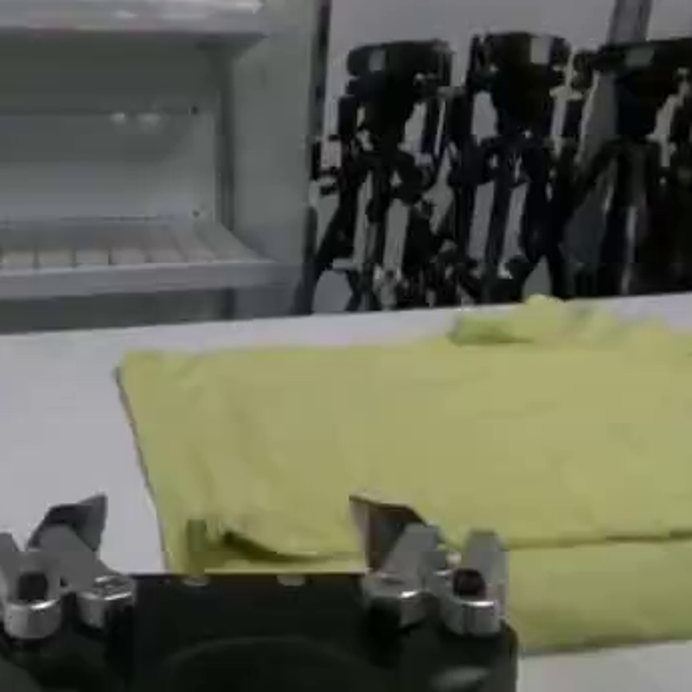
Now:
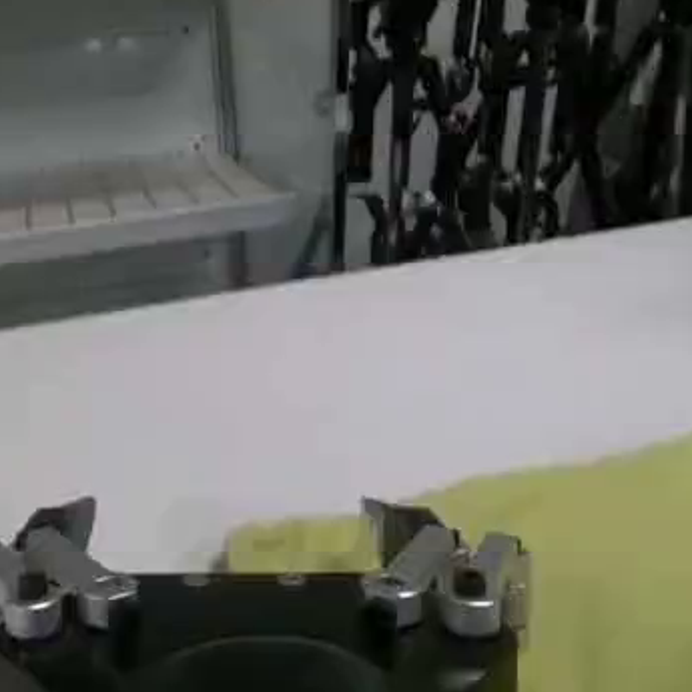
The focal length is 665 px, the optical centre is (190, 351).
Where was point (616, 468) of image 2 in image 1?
[441, 458]
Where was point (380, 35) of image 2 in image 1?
[363, 130]
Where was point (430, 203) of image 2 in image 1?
[399, 281]
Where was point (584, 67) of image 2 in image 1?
[552, 172]
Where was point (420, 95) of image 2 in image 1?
[396, 184]
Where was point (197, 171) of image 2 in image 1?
[192, 235]
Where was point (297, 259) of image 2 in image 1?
hidden
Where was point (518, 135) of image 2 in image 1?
[487, 228]
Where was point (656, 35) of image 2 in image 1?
[613, 151]
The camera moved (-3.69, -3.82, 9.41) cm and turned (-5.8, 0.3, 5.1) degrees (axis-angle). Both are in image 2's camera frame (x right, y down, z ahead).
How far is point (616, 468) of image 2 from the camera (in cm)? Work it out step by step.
Match in image 1: (441, 458)
Lens distortion: small
Without the rotation = (441, 458) rotated by (5.8, -0.3, -5.1) degrees = (440, 368)
Shift in x = 440 - 616 = -176 px
Pixels from centre = 440 - 190 = 250 px
Depth = (focal length · move right - pixels from centre · move ahead) / shift = (665 · (-3.69) - 250 · 9.41) / (-176) = (-2453.85 - 2352.5) / (-176) = -4806.35 / (-176) = 27.3 cm
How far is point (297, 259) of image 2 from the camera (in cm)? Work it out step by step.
Match in image 1: hidden, so can't triangulate
Depth ≈ 93.7 cm
